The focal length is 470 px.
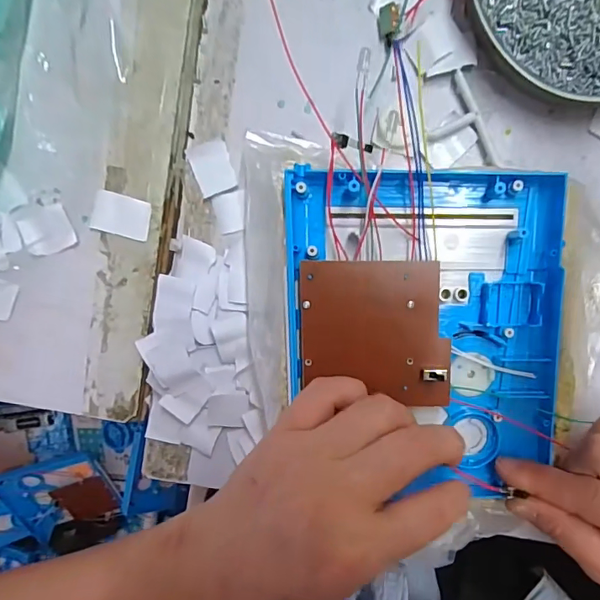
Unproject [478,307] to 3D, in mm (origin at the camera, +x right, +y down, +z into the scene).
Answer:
(92, 4, 231)

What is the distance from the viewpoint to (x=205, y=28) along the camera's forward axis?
0.284 metres

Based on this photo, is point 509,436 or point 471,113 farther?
point 471,113

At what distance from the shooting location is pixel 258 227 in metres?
0.251

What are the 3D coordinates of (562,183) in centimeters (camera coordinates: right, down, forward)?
(12.3, -5.4, 21.1)

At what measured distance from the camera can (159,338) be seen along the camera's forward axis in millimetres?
272

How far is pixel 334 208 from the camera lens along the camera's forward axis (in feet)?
0.772

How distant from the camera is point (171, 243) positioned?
0.926 ft

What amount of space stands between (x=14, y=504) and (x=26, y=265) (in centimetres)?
60.7

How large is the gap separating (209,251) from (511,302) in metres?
0.166

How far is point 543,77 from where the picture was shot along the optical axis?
0.257 meters

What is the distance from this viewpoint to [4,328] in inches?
11.20

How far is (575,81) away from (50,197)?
28.5 centimetres

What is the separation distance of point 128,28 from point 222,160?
0.071 m

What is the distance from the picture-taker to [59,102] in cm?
28.3

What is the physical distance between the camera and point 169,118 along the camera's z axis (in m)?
0.273

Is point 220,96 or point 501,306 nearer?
point 501,306

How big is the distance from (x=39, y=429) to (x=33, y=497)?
10.1 centimetres

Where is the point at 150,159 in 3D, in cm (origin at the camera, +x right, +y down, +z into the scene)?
(-7.3, -6.9, 27.5)

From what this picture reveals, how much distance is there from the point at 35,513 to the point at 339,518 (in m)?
0.730

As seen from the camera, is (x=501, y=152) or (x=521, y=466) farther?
(x=501, y=152)
